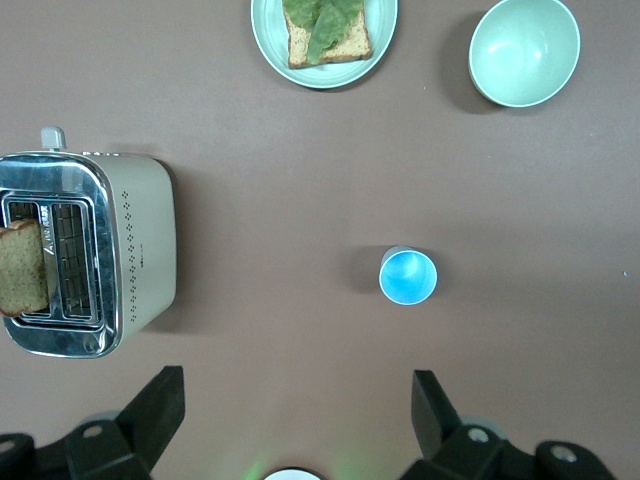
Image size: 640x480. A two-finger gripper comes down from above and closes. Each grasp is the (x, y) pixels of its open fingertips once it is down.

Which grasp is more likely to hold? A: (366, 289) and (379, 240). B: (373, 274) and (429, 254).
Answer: B

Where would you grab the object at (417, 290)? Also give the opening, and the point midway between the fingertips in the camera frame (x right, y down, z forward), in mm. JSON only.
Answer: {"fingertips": [[375, 280], [429, 254]], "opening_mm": 90, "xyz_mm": [120, 35, 587]}

